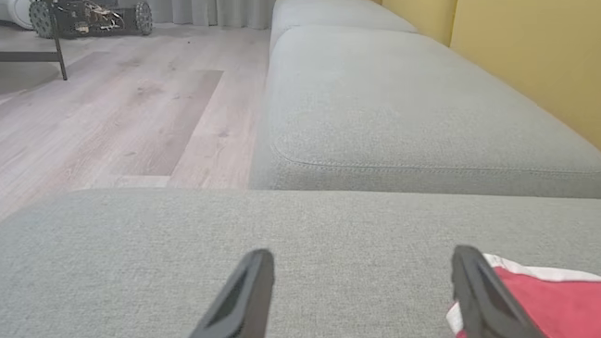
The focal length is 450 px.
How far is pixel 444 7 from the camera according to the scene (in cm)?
163.7

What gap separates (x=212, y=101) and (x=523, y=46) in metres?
1.235

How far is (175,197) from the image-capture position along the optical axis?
1.472ft

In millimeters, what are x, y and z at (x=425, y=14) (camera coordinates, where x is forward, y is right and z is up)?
(1838, 503, 619)

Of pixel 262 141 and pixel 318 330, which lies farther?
pixel 262 141

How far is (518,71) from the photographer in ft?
3.510

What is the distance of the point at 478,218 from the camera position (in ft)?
1.311

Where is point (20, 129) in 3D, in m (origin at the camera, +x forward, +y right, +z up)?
(1.596, -0.901, 0.124)

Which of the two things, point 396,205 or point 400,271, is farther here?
point 396,205

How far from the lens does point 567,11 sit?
0.887 meters

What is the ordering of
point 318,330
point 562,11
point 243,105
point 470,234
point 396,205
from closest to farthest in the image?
1. point 318,330
2. point 470,234
3. point 396,205
4. point 562,11
5. point 243,105

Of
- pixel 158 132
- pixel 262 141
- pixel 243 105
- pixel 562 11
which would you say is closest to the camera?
pixel 262 141

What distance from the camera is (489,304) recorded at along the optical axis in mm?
79

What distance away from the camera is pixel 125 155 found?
4.706ft

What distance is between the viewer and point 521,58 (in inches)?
41.69

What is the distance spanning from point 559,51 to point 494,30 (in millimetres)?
351

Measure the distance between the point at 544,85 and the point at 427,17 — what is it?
0.963m

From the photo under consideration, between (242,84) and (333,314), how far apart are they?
1.990m

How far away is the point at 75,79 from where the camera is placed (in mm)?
2162

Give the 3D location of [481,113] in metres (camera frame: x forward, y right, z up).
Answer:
(0.729, 0.297, 0.093)

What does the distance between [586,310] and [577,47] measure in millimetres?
801

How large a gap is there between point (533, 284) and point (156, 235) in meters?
0.282
